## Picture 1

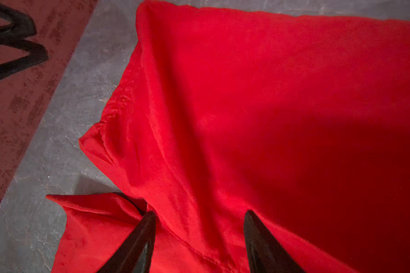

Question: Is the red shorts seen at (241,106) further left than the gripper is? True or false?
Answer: False

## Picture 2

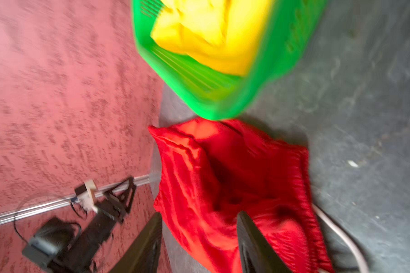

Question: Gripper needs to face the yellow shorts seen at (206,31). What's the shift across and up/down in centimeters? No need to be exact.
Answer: right: 2, up: 11

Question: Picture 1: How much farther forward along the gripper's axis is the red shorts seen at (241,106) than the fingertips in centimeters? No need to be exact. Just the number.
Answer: 10

